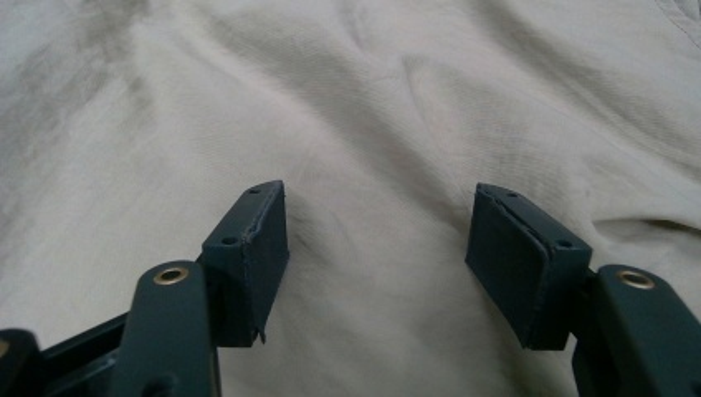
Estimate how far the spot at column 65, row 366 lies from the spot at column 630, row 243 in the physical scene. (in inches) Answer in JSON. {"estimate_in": 6.5}
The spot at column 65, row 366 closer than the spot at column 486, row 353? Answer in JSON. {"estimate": true}
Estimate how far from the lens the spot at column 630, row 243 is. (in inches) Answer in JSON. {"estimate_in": 5.1}
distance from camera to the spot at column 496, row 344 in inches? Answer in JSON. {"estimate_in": 4.4}
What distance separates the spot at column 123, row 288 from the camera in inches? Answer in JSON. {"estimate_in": 4.9}
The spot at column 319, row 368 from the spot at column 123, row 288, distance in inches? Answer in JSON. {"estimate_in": 2.9}
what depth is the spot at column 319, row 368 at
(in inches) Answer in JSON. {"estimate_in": 4.7}
